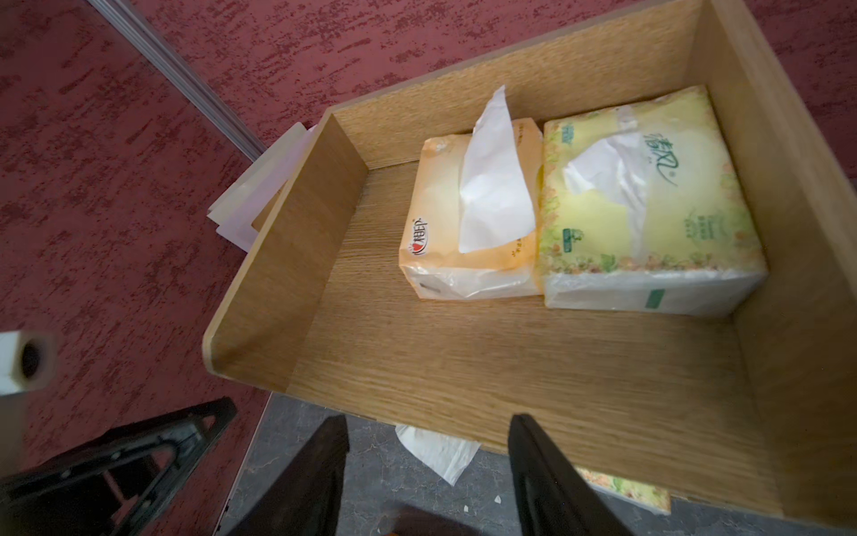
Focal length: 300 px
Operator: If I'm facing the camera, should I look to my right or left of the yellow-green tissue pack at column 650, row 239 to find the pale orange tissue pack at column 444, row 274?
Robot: right
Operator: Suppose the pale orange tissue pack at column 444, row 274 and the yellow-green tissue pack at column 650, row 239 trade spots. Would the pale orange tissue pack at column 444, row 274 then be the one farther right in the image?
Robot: yes
